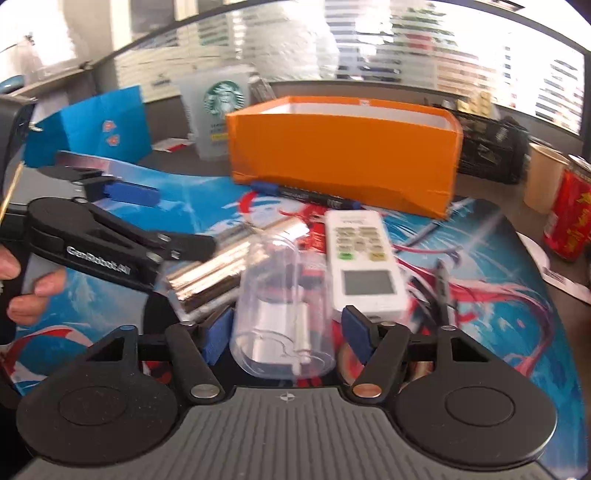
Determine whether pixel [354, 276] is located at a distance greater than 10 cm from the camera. Yes
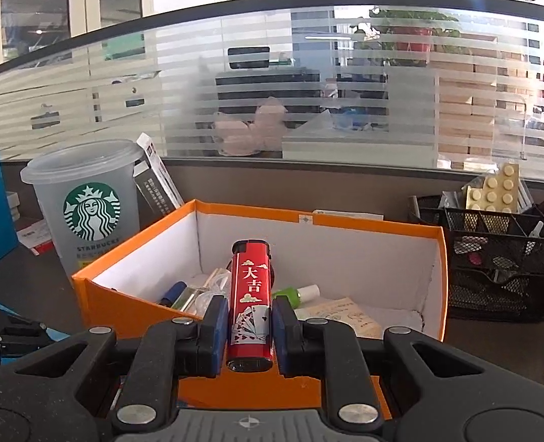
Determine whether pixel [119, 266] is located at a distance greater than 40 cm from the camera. No
